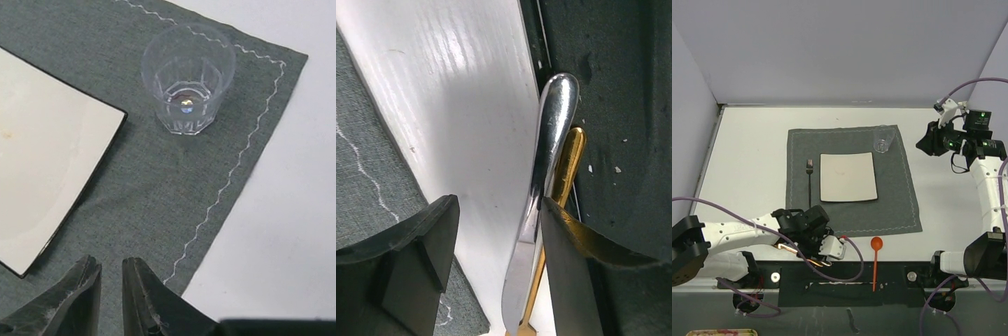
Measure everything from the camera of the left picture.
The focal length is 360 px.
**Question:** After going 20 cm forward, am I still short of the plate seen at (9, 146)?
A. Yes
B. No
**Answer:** A

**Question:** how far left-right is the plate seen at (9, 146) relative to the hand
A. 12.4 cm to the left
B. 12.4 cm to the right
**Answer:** A

